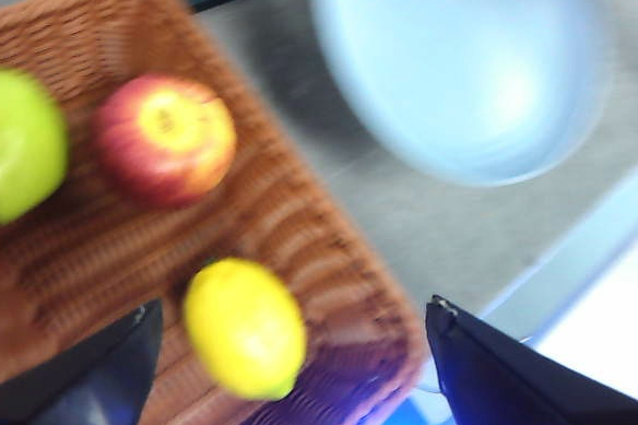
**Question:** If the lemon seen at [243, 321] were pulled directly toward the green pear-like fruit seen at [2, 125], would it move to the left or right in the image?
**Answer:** left

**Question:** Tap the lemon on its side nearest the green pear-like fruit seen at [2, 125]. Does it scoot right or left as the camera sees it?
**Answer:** right

